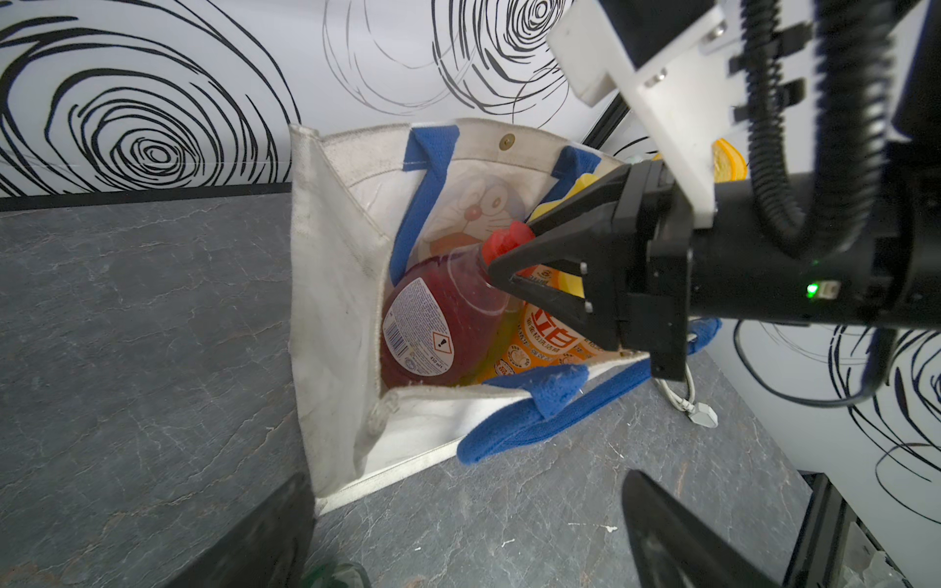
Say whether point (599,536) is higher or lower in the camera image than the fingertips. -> Lower.
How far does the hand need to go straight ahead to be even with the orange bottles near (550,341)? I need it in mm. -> 167 mm.
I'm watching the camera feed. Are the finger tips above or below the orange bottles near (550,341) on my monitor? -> Below.
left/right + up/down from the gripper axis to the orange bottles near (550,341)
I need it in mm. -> 70 mm to the right and 66 mm down.
